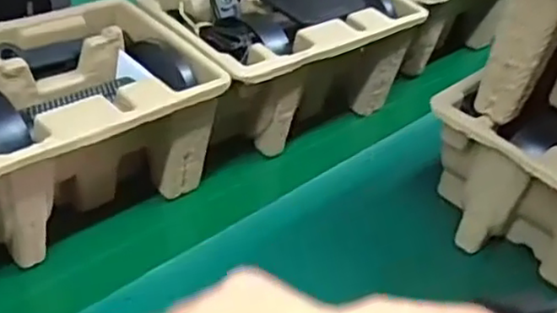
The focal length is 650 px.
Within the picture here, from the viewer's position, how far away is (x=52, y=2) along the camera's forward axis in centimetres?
57.7

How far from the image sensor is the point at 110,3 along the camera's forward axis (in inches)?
21.36

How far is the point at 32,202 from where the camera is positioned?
0.415 m

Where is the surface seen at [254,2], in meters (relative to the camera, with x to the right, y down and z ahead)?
(-0.022, -0.134, 0.587)

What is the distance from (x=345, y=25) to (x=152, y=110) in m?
0.207

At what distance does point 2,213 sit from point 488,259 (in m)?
0.374

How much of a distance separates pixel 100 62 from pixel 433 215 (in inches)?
11.91

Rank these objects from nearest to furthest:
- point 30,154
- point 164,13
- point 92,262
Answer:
point 30,154 < point 92,262 < point 164,13

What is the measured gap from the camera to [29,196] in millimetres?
408

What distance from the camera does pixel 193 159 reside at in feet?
1.691

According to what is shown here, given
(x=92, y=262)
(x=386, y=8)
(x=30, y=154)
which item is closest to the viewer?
(x=30, y=154)

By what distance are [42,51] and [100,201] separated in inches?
4.70

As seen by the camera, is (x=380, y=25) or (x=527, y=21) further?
(x=380, y=25)

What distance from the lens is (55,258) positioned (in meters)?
0.464

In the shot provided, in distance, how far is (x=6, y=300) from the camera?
1.444ft

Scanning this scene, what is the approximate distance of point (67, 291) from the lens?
1.506ft

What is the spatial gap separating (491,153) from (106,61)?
0.293 metres

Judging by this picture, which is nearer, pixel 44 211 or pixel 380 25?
pixel 44 211

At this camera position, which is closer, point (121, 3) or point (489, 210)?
point (489, 210)

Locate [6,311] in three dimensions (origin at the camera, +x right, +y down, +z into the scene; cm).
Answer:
(-18.7, 10.6, 43.7)

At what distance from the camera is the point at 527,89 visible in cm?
44.8

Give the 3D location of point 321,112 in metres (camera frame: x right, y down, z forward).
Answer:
(0.044, -0.044, 0.670)

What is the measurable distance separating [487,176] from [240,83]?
193 millimetres
